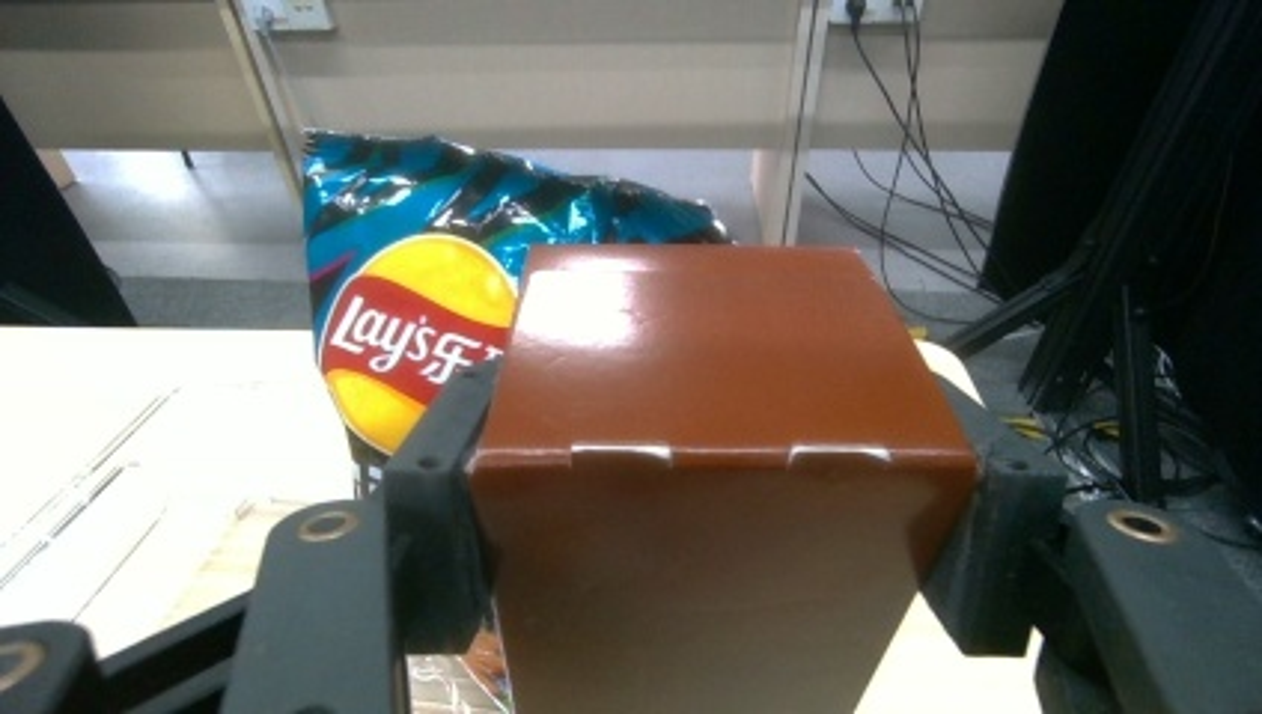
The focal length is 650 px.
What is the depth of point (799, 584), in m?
0.079
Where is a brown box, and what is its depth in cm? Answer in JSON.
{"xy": [724, 468], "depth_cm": 6.7}
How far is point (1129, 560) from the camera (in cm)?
6.1
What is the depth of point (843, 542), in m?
0.074
